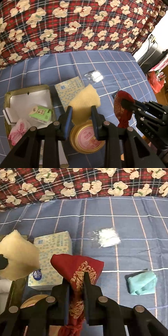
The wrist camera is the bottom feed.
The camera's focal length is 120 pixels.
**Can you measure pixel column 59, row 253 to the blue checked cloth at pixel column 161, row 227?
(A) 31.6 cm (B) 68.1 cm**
A

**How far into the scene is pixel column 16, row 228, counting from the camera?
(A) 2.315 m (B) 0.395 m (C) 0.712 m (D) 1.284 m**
B

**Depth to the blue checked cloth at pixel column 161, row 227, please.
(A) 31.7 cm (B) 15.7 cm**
A

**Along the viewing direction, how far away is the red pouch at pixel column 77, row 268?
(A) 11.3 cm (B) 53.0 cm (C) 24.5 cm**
A

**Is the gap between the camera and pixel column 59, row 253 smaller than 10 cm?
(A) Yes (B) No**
B

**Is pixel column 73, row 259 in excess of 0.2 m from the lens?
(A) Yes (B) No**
B

